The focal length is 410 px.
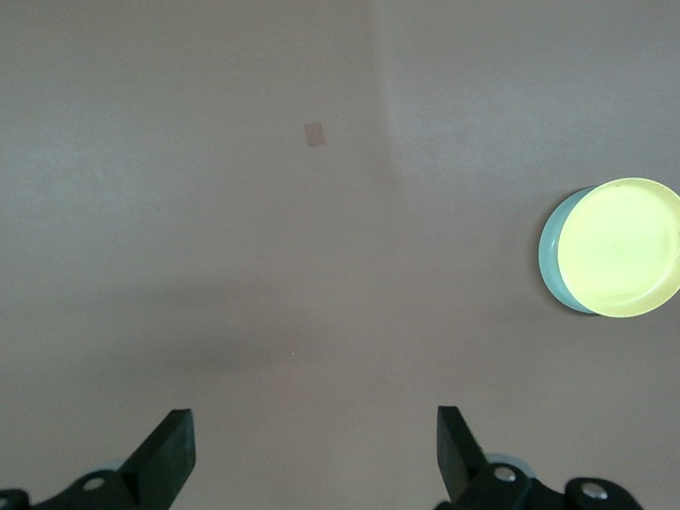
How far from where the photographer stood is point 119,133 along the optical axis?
0.543 meters

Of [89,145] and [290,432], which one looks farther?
[290,432]

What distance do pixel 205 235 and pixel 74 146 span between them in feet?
0.682

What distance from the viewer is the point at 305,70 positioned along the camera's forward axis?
535 mm

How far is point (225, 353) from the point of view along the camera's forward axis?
58.6 centimetres

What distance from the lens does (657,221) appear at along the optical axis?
0.549 m

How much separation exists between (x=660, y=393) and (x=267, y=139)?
2.210 ft

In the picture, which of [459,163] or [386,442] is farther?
[386,442]

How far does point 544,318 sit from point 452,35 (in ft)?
1.331

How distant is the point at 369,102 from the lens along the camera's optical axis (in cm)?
54.1

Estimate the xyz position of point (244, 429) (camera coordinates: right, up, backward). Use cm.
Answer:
(-14.5, -25.0, -60.3)

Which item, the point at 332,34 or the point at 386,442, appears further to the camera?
the point at 386,442

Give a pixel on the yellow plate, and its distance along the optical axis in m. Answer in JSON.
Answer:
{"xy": [618, 247], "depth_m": 0.557}

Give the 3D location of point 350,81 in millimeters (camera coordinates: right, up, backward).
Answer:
(9, 234, -537)

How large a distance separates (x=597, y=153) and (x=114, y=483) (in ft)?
2.091

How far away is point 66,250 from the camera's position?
0.564 m

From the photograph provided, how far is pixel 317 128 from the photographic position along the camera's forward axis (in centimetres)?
54.5

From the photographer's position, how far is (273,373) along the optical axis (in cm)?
59.1
